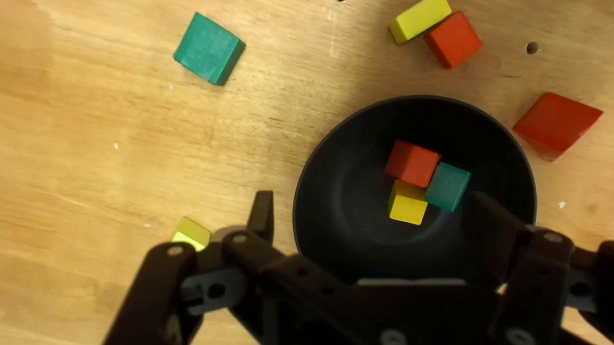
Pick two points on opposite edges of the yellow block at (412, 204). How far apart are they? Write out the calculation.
Actual size ≈ 3.0 cm
Edge pixels: (390, 198), (426, 208)
Size in pixels = √((426 - 390)² + (208 - 198)²) = 37 px
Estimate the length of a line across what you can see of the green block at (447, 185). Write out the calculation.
Actual size ≈ 3.3 cm
Edge pixels: (439, 207), (455, 167)
Size in pixels = √((455 - 439)² + (207 - 167)²) = 43 px
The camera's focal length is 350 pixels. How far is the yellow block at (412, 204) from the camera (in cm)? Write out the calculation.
Depth = focal length × actual size / size in pixels = 350 × 3.0 / 37 = 28.4 cm
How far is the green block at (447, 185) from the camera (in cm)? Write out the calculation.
Depth = focal length × actual size / size in pixels = 350 × 3.3 / 43 = 26.9 cm
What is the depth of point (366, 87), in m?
0.295
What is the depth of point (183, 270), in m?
0.097
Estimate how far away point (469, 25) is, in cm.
26.5
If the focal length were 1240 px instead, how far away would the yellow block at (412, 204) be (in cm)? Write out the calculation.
Depth = focal length × actual size / size in pixels = 1240 × 3.0 / 37 = 100.5 cm
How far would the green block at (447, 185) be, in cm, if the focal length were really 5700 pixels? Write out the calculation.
Depth = focal length × actual size / size in pixels = 5700 × 3.3 / 43 = 437.4 cm
